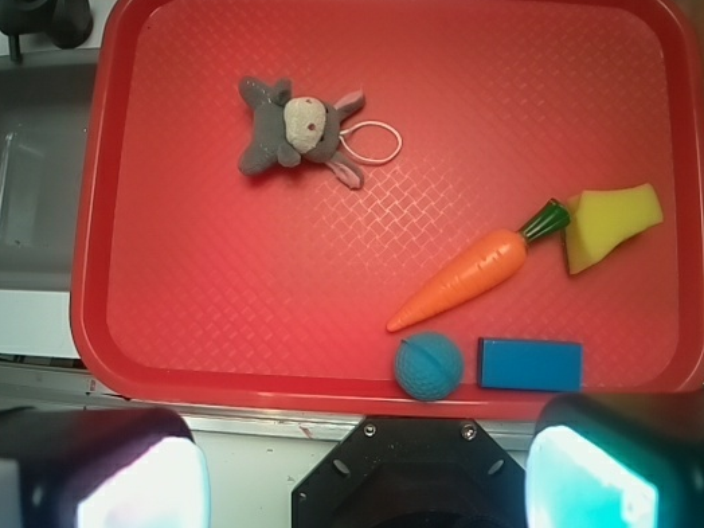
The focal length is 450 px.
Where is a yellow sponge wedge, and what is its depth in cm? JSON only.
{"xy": [610, 219], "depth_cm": 25.7}
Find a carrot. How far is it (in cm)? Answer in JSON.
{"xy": [465, 274], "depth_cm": 27.4}
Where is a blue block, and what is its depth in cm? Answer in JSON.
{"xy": [530, 363], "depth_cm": 26.9}
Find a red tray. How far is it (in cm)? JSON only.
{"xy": [212, 336], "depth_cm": 29.2}
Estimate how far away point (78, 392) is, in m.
0.294
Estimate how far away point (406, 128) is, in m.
0.301
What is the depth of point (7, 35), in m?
0.305
